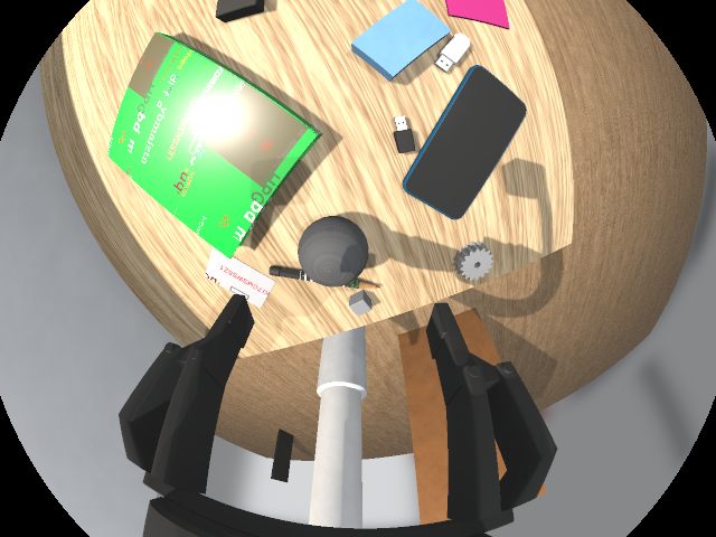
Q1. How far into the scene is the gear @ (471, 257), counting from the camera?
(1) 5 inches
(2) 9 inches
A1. (2) 9 inches

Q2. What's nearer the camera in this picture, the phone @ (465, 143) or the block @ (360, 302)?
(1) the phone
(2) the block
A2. (1) the phone

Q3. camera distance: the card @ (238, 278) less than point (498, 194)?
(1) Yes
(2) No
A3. (2) No

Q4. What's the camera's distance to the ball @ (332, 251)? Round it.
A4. 7 inches

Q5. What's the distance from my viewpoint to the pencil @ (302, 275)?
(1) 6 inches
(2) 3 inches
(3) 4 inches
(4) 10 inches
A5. (4) 10 inches

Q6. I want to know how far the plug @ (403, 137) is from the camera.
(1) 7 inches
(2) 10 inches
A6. (1) 7 inches

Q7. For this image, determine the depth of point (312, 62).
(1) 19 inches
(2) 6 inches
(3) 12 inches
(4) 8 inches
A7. (2) 6 inches

